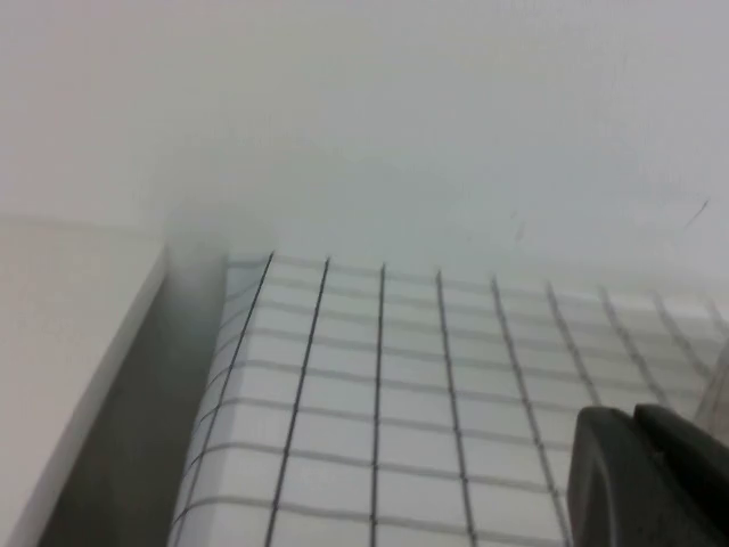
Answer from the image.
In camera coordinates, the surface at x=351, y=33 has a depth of 51.5cm.
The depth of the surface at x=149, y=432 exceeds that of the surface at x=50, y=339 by 23.6cm.
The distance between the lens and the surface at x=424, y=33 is 51.7cm.
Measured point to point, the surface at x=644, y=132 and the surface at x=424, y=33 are 19.8cm apart.
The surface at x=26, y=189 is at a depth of 57.2cm.
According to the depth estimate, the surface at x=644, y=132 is 56.1cm from the camera.
